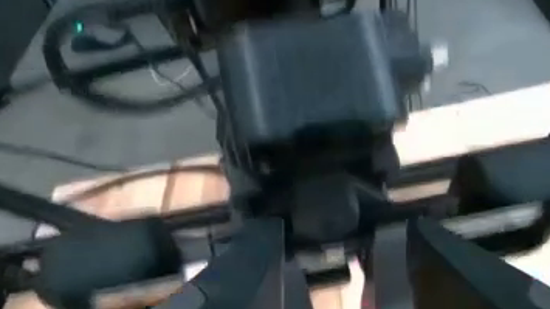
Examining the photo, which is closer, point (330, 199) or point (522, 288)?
point (522, 288)

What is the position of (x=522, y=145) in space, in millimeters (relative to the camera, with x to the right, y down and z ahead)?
(93, -4, 183)

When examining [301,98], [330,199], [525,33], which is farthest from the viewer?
[525,33]

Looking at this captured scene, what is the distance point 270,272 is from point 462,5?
2.682 metres

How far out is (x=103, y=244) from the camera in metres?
0.165

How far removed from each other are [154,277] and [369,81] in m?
0.094

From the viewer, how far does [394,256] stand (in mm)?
168

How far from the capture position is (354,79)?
0.470 feet

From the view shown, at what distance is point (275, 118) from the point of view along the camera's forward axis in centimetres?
14.2

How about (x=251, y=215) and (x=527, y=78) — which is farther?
(x=527, y=78)

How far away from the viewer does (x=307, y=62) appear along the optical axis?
14.5 centimetres

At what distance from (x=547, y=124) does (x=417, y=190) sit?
0.188 m

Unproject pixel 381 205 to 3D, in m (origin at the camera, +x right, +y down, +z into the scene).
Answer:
(0.039, 0.018, 0.180)

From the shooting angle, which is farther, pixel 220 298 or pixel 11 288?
pixel 11 288

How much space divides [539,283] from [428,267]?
0.069 ft

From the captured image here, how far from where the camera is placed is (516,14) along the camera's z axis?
2286mm

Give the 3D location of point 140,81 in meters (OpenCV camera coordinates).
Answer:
(-0.675, -0.369, 2.573)

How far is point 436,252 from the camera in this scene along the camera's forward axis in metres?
0.085

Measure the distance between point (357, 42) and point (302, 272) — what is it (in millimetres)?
84

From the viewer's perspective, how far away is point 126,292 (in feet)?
0.554

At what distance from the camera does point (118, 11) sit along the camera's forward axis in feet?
3.382

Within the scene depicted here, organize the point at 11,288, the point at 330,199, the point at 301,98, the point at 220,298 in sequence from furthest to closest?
the point at 11,288, the point at 330,199, the point at 301,98, the point at 220,298

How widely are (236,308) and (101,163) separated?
2.297 meters
